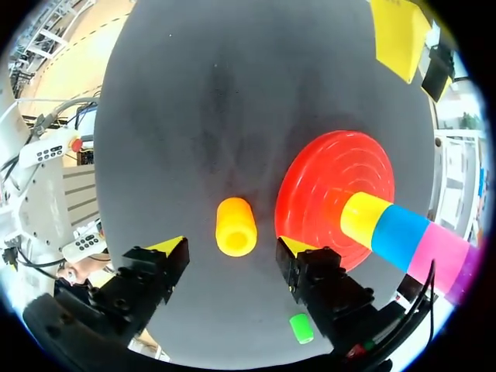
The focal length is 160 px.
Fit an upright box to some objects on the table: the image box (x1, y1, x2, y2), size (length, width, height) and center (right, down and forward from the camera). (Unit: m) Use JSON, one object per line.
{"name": "yellow plastic cup", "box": [215, 198, 257, 257], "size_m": [0.029, 0.026, 0.054], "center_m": [-0.009, 0.027, 0.124]}

